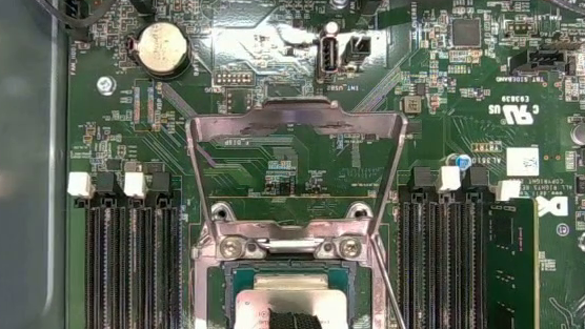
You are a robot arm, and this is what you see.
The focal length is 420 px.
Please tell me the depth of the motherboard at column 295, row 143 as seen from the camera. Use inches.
About 7 in.
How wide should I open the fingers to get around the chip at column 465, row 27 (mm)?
I'd put it at 11 mm.
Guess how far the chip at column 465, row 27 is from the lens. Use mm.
That's 169 mm.
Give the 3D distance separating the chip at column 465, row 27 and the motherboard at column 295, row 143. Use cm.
Around 8 cm, point to point.
